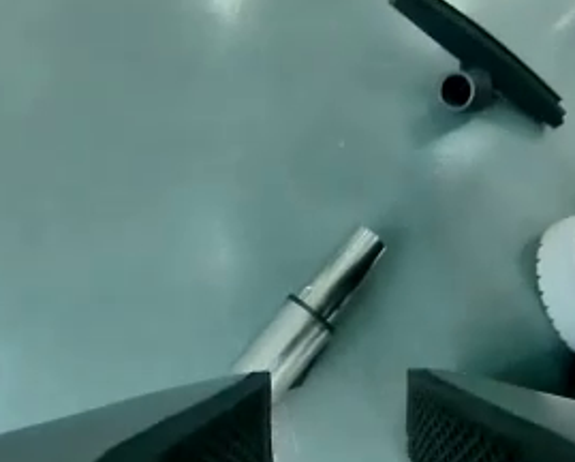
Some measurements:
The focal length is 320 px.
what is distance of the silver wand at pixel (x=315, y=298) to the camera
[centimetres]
approx. 21.6 cm

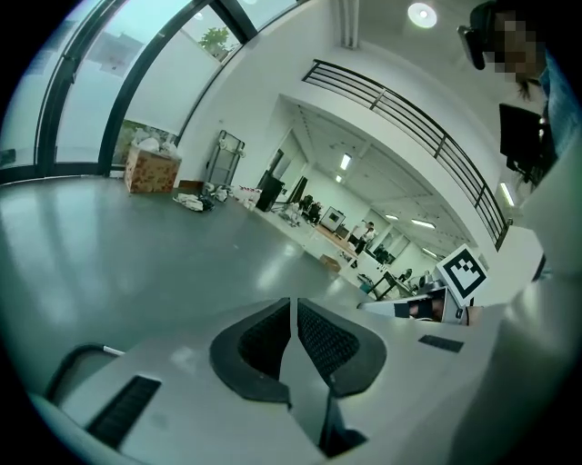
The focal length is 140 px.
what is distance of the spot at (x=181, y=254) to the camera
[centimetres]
approx. 91.0 cm

